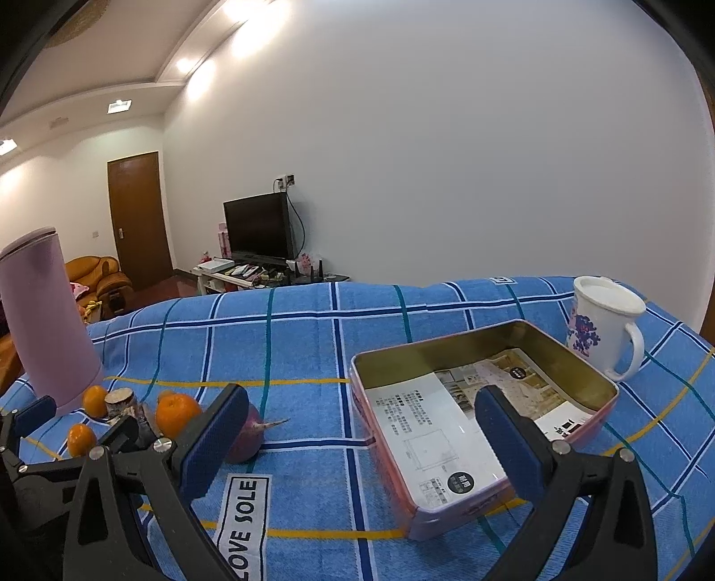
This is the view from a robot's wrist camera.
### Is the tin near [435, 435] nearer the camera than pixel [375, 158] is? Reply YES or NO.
YES.

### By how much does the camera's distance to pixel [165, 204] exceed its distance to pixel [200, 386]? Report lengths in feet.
By about 9.9 feet.

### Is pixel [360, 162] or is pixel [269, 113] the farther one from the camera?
Pixel [269, 113] sits farther back.

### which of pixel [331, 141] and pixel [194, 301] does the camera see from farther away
My answer is pixel [331, 141].

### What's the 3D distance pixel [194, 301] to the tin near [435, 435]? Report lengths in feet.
It comes to 1.1 feet.

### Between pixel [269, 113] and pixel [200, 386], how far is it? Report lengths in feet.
Estimated: 6.7 feet.

